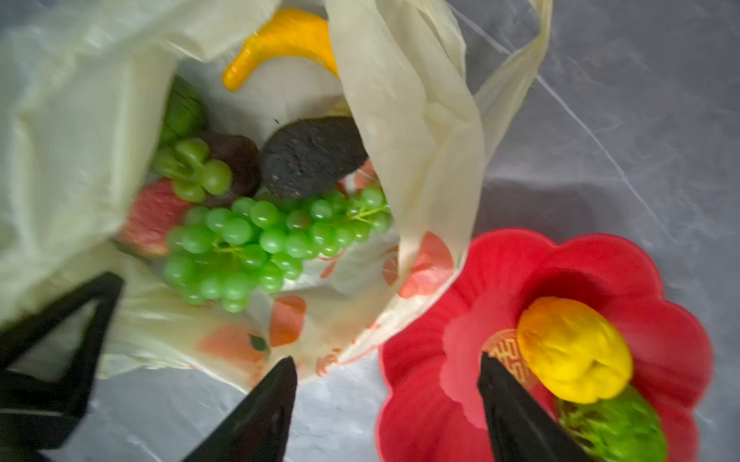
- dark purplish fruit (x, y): (240, 164)
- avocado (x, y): (312, 156)
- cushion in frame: nope
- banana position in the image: (280, 43)
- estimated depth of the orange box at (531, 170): no orange box in view
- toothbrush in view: nope
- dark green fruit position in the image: (182, 111)
